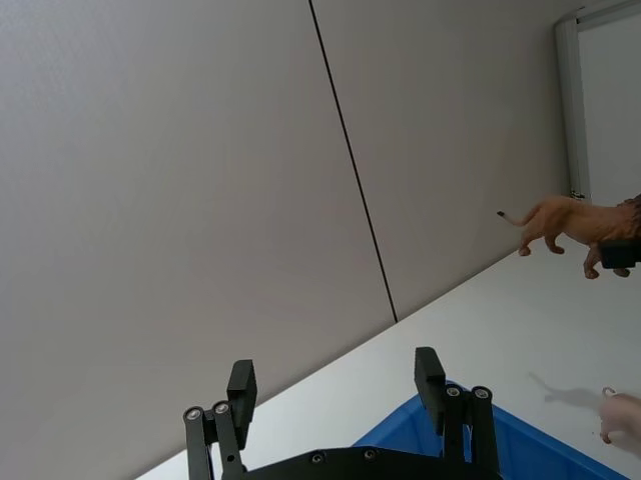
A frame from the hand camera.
The camera is separated from the spot at (484, 325) by 21 in.
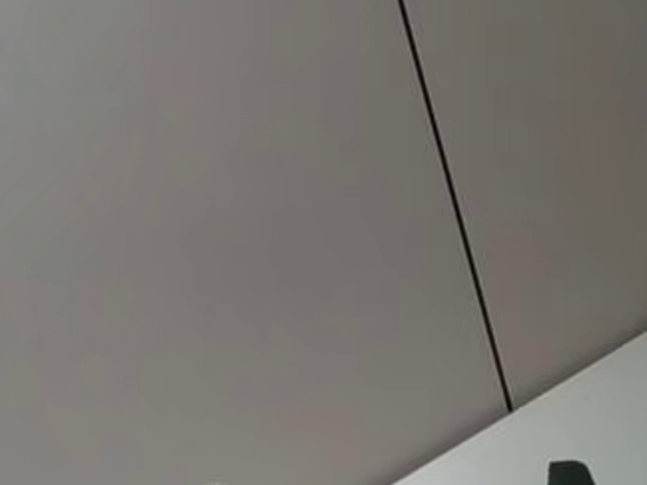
The camera is separated from the spot at (614, 304) by 25 in.
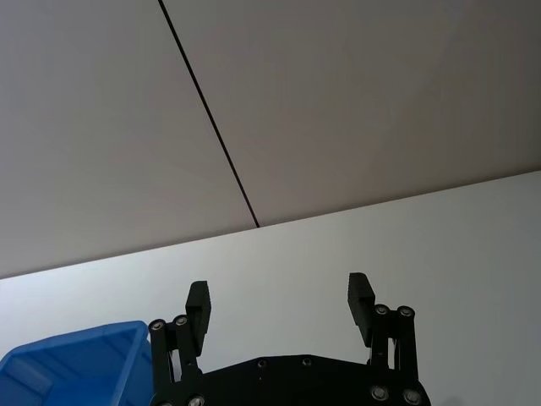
The camera is separated from the spot at (149, 21) by 15 in.
